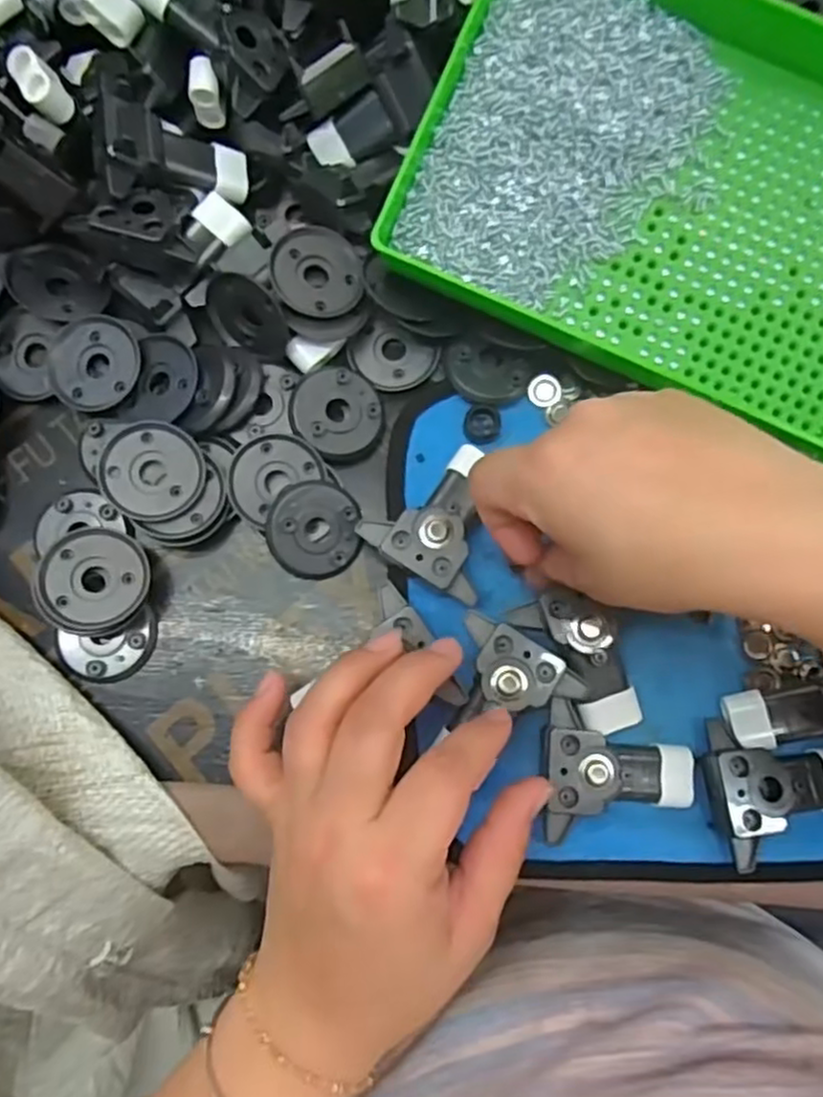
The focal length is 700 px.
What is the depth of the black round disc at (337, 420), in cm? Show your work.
Edges: (336, 367), (337, 463)
True size ≈ 4.3 cm
Size in pixels = √((337 − 336)² + (463 − 367)²) = 96 px
Depth = focal length × true size ÷ size in pixels = 700 × 4.3 ÷ 96 = 31.4 cm
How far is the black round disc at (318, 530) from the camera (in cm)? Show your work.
Edges: (313, 481), (313, 580)
True size ≈ 4.3 cm
Size in pixels = 580 − 481 = 99 px
Depth = focal length × true size ÷ size in pixels = 700 × 4.3 ÷ 99 = 30.4 cm
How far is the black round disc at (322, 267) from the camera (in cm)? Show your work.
Edges: (270, 272), (362, 272)
True size ≈ 4.2 cm
Size in pixels = 362 − 270 = 92 px
Depth = focal length × true size ÷ size in pixels = 700 × 4.2 ÷ 92 = 32.0 cm
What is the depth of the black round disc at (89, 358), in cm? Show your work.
Edges: (95, 316), (95, 413)
True size ≈ 4.3 cm
Size in pixels = 413 − 316 = 97 px
Depth = focal length × true size ÷ size in pixels = 700 × 4.3 ÷ 97 = 31.0 cm
